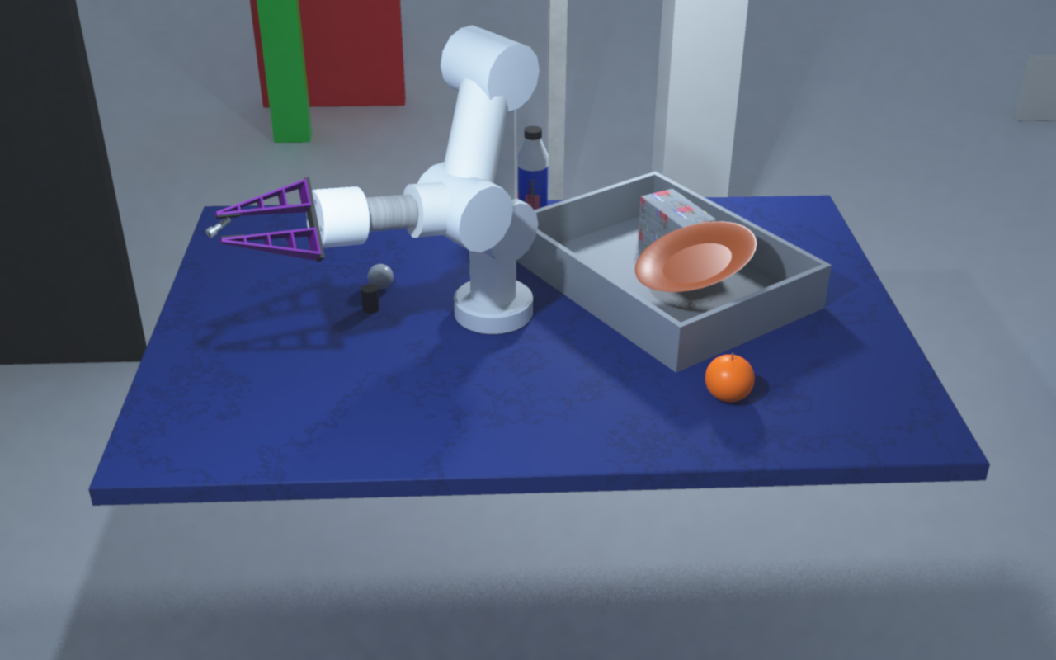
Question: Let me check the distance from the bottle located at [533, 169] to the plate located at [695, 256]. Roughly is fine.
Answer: 0.4 metres

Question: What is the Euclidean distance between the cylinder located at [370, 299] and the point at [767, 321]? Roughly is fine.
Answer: 0.6 metres

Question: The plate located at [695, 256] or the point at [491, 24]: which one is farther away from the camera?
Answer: the point at [491, 24]

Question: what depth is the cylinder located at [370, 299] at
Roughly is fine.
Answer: 1.8 metres

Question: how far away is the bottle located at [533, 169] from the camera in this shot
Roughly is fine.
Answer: 2.0 metres

